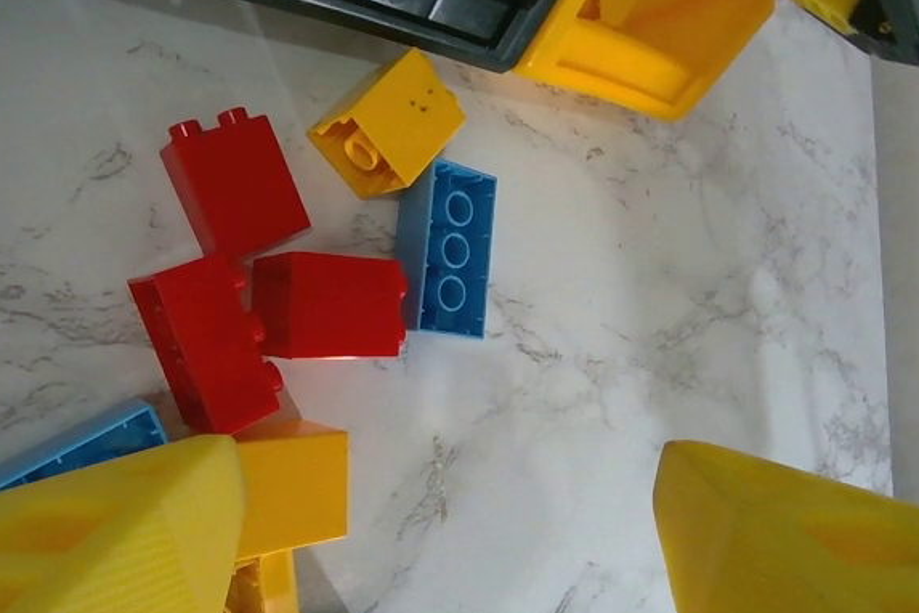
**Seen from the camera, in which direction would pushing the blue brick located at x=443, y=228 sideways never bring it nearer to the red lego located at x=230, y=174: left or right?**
right

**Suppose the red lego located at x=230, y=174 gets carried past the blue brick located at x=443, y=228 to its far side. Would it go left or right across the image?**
right

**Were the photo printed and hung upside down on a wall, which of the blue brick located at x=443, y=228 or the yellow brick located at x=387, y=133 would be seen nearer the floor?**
the yellow brick

